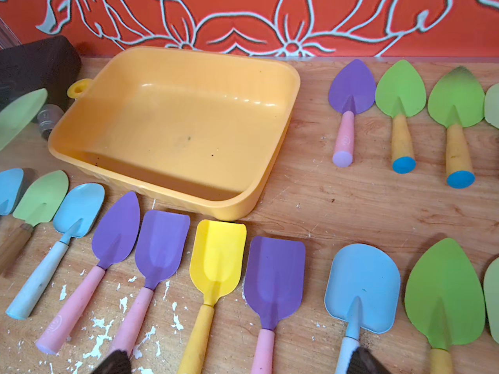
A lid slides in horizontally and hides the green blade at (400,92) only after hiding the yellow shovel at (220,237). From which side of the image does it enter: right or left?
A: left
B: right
A

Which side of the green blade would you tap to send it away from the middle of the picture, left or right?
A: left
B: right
A

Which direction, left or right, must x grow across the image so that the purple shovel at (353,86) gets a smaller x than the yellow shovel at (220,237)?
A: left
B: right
A

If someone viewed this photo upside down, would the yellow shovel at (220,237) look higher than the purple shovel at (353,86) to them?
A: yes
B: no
A

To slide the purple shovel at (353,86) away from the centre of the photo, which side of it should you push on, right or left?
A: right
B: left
B

